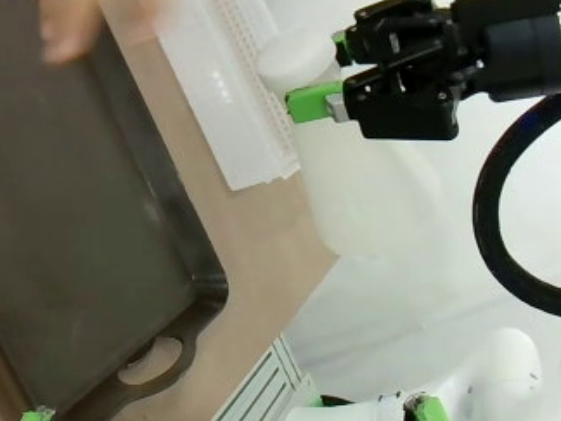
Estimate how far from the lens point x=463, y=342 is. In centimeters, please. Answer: approximately 176.9 cm
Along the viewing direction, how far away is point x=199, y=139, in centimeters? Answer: approximately 73.6 cm
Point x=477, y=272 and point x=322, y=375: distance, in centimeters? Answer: approximately 58.8 cm
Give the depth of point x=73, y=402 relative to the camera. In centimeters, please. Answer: approximately 43.2 cm
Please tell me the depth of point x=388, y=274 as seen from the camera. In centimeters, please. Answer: approximately 179.5 cm
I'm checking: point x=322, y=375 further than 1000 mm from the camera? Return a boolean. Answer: true
